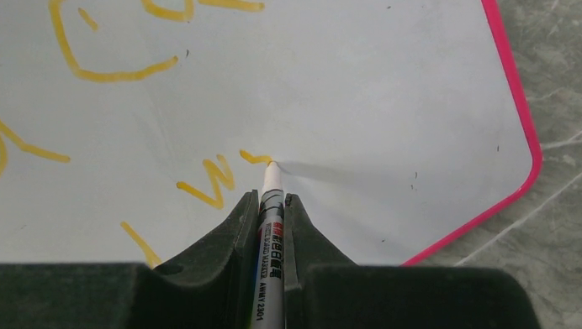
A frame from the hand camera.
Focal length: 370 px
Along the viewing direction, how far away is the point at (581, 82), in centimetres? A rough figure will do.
about 25 centimetres
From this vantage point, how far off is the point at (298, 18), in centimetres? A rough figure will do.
about 16 centimetres
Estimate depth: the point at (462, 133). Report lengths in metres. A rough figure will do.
about 0.20 metres
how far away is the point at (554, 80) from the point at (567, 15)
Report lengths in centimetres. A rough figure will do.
about 5 centimetres
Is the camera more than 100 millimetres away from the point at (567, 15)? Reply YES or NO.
YES
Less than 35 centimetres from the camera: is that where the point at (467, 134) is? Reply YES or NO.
YES
